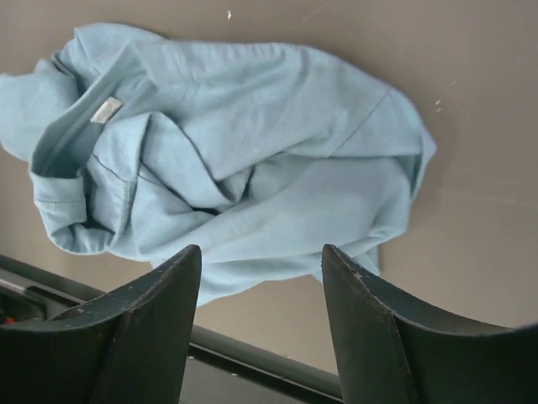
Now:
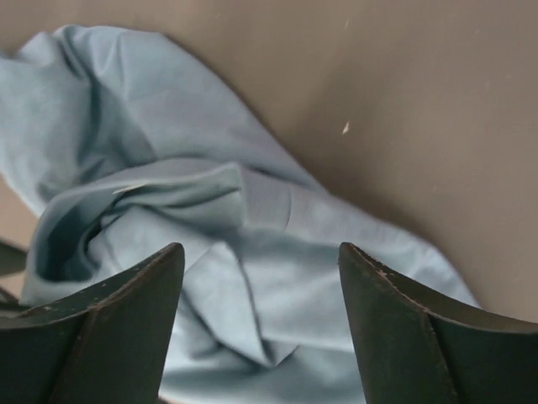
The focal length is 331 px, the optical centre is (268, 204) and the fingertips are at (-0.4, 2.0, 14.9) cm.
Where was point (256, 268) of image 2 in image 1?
[193, 126]
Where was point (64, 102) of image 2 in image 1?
[58, 88]
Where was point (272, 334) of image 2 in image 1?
[221, 172]
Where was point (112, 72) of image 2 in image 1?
[79, 56]
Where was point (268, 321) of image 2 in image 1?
[214, 163]
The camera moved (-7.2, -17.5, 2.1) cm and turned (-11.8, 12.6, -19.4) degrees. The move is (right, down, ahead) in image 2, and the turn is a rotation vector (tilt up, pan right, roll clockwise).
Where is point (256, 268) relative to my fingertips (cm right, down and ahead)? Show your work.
Same point in image 1: (193, 126)
Lens distortion: small
Without the rotation = (193, 126) rotated by (11.8, -12.6, 19.4) degrees = (151, 3)
Shift in y = 3 - 268 = -265 px
Pixels from centre = 3 - 204 = -201 px
Depth = (focal length · move down - pixels from centre · move ahead) / shift = (331 · (-17.5) - (-201) · 2.1) / (-265) = (-5792.5 - (-422.1)) / (-265) = -5370.4 / (-265) = 20.3 cm
Right of the camera = (x - centre x) · depth / focal length = (256 - 268) · 20.3 / 331 = -0.7 cm
Down from the camera = (y - centre y) · depth / focal length = (268 - 204) · 20.3 / 331 = 3.9 cm
From the fingertips = (right, down, depth) - fingertips = (-0.7, 3.9, 20.3) - (-0.4, 2.0, 14.9) = (-0.3, 1.9, 5.4) cm
Is that point where the fingertips would close? no
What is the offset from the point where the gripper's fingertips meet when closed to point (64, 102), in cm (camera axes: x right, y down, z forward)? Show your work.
Same point in image 1: (58, 88)
Lens distortion: small
Without the rotation = (58, 88) rotated by (11.8, -12.6, 19.4) degrees = (-17, -132)
Shift in y = -132 - 102 = -234 px
Pixels from centre = -132 - 204 = -336 px
Depth = (focal length · move down - pixels from centre · move ahead) / shift = (331 · (-17.5) - (-336) · 2.1) / (-234) = (-5792.5 - (-705.6)) / (-234) = -5086.9 / (-234) = 21.7 cm
Right of the camera ≈ -13.6 cm
Down from the camera ≈ -6.8 cm
From the fingertips = (right, down, depth) - fingertips = (-13.6, -6.8, 21.7) - (-0.4, 2.0, 14.9) = (-13.2, -8.8, 6.8) cm
Is that point where the fingertips would close? no
